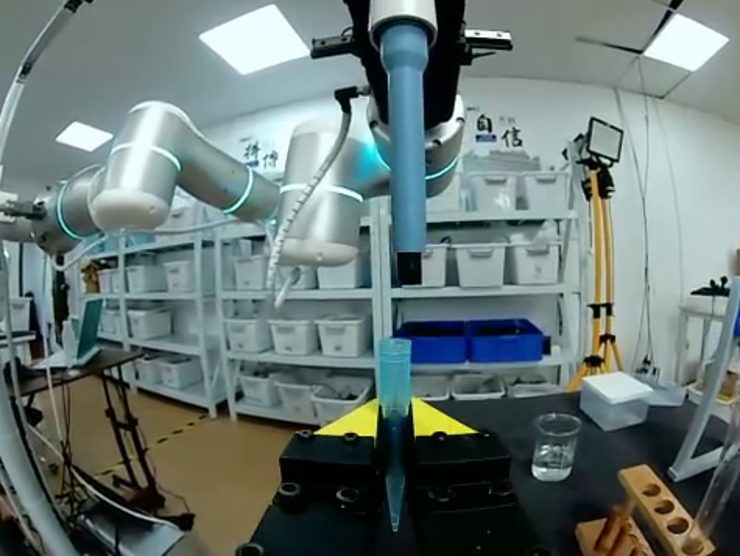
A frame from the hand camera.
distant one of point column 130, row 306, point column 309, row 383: Point column 130, row 306
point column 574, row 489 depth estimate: 0.3 m
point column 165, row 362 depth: 2.5 m
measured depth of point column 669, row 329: 1.8 m
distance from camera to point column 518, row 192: 1.7 m
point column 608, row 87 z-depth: 1.9 m
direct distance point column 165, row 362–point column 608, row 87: 4.6 m
